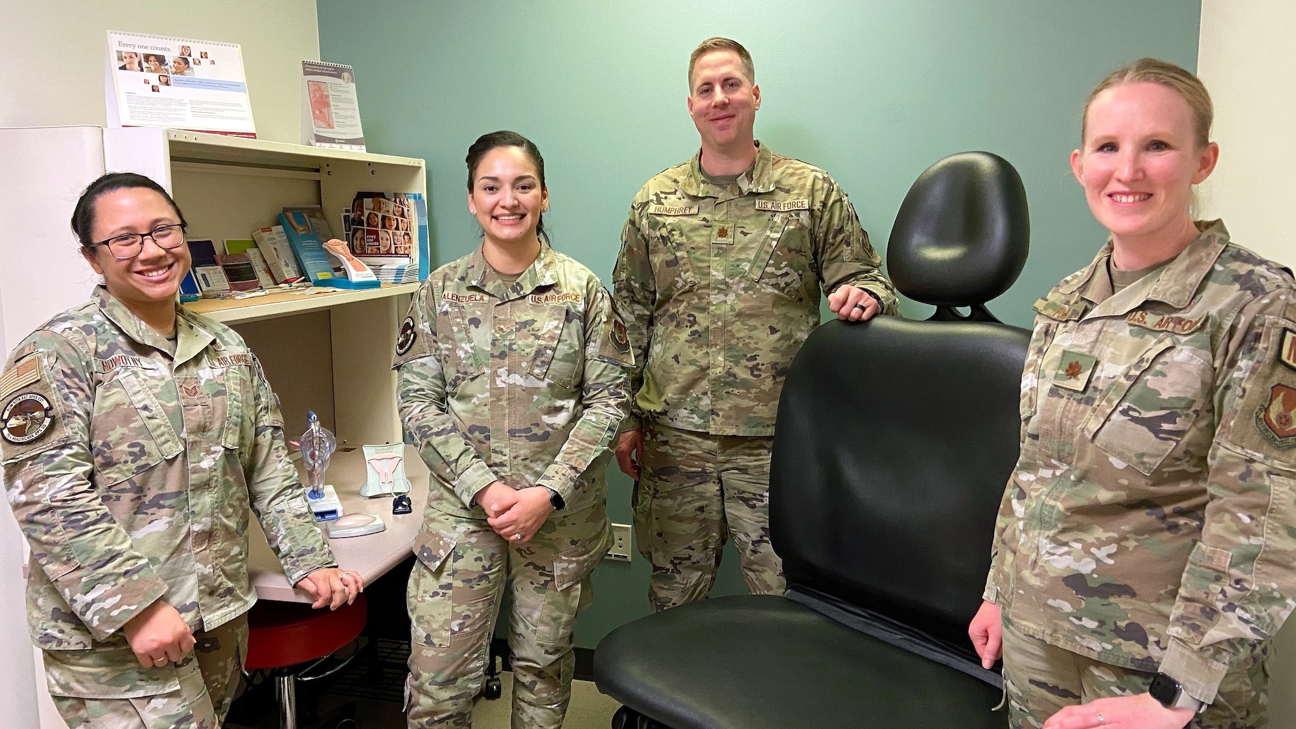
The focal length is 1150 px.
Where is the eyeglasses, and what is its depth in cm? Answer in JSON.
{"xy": [136, 242], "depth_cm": 177.9}
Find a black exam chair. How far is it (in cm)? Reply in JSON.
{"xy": [869, 503], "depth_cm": 186.9}
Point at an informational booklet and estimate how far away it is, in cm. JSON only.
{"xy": [176, 85], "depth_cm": 213.0}
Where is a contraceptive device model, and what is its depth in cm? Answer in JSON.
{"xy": [316, 467], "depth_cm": 236.3}
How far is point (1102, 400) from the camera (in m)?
1.45
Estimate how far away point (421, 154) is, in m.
2.88
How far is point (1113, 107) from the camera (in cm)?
144.1
